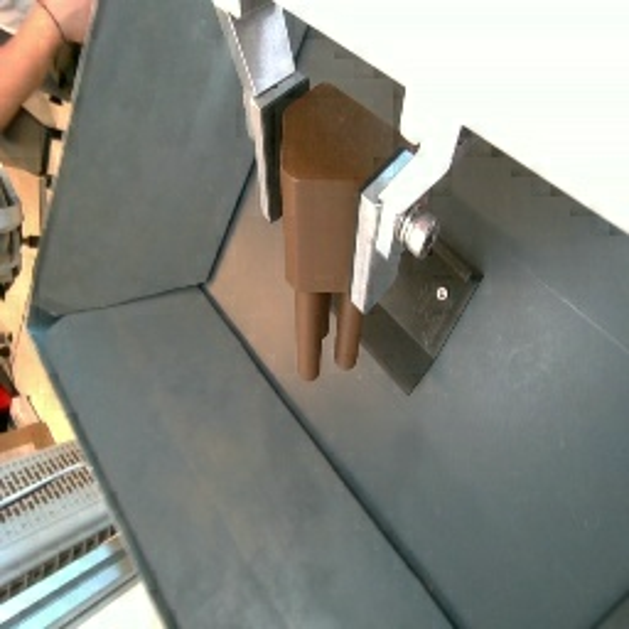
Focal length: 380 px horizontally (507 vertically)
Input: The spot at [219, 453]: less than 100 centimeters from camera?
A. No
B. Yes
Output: B
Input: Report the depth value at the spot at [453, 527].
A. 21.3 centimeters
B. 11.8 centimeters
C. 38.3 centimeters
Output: C
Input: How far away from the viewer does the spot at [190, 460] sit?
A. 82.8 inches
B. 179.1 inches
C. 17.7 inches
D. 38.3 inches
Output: C
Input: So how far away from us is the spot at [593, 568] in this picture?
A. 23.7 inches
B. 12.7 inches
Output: B
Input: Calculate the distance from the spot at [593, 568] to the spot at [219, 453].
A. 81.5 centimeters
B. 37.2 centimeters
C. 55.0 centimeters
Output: B
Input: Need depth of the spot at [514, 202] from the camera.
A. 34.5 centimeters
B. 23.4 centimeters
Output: A
